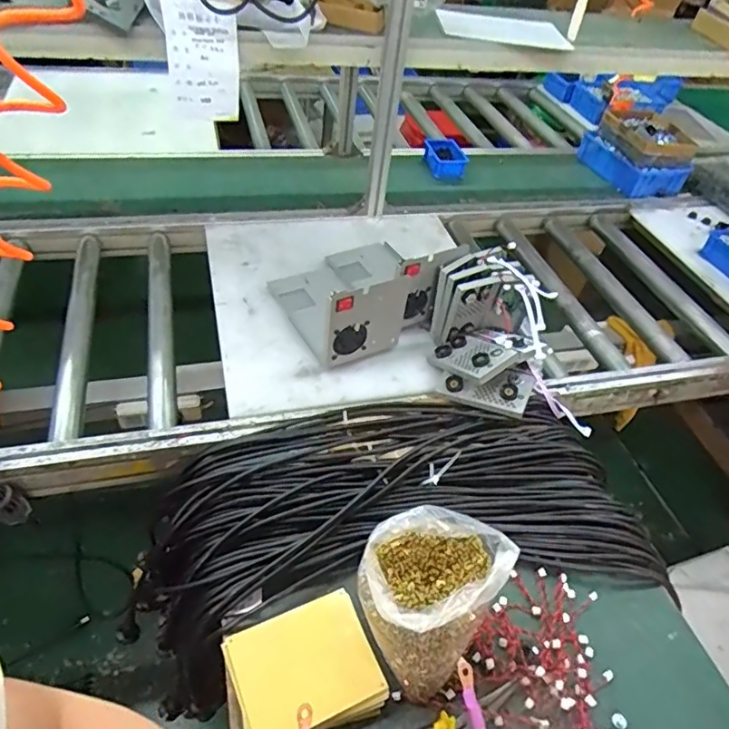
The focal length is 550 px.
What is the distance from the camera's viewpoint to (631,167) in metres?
1.603

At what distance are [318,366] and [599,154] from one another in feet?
4.081

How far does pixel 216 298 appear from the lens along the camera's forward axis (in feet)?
3.599

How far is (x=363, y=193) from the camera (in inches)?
55.85

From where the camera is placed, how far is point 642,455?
1.895 metres

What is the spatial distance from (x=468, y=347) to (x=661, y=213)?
96.5 cm

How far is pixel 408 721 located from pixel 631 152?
1.602 meters

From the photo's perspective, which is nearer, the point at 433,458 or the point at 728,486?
the point at 433,458

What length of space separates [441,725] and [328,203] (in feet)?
3.816

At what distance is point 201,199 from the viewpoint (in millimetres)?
1325

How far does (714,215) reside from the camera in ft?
5.188

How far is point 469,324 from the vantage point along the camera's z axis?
1.079 metres

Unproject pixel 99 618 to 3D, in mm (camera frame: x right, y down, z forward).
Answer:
(-652, 625, 1361)

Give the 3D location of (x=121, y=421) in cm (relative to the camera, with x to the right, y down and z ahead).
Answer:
(-50.6, 11.8, 115.0)

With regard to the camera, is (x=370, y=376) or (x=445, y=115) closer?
(x=370, y=376)

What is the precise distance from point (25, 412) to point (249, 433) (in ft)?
1.786

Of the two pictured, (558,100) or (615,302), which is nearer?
(615,302)

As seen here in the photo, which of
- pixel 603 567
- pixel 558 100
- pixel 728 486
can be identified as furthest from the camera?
pixel 558 100

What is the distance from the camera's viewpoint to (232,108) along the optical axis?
1.133m

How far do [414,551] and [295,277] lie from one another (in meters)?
0.679

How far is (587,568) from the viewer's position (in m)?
0.790

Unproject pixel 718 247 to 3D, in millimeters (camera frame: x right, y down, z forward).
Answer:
(882, -290, 1379)

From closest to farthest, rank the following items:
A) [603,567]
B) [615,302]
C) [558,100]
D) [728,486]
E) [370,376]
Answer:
[603,567], [370,376], [615,302], [728,486], [558,100]
